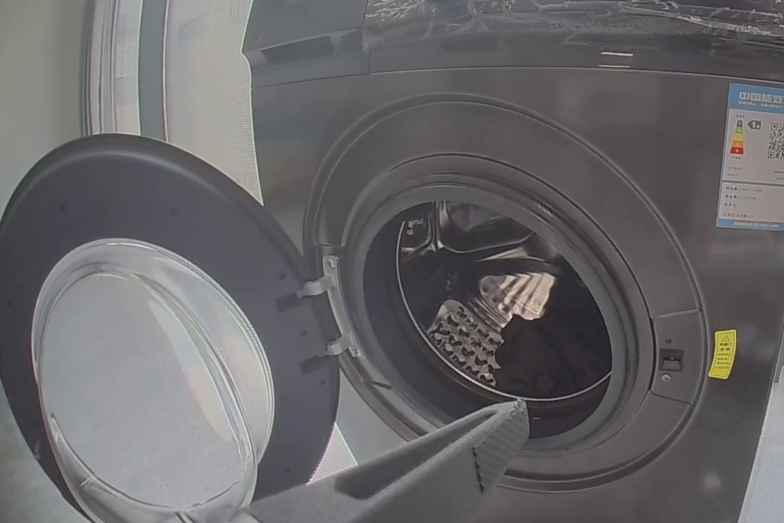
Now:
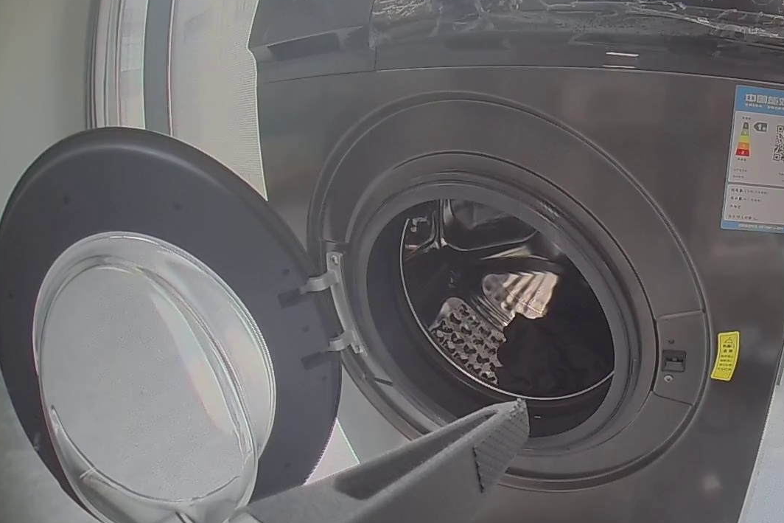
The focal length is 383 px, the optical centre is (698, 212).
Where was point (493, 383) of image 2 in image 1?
[491, 384]
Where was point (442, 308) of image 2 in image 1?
[439, 311]
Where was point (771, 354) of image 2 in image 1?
[768, 352]
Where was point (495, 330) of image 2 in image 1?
[493, 332]
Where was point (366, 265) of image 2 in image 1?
[362, 269]
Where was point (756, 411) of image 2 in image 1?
[754, 409]
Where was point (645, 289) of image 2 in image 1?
[641, 288]
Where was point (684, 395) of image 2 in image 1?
[682, 394]
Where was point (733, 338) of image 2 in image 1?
[730, 336]
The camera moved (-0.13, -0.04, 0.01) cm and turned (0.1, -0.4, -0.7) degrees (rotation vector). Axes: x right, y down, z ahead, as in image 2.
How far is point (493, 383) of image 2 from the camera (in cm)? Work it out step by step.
Match in image 1: (491, 384)
Lens distortion: too large to triangulate
Depth by eye ≈ 45.2 cm
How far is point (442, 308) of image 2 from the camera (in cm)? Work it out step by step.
Match in image 1: (439, 311)
Lens distortion: too large to triangulate
Depth by eye ≈ 45.4 cm
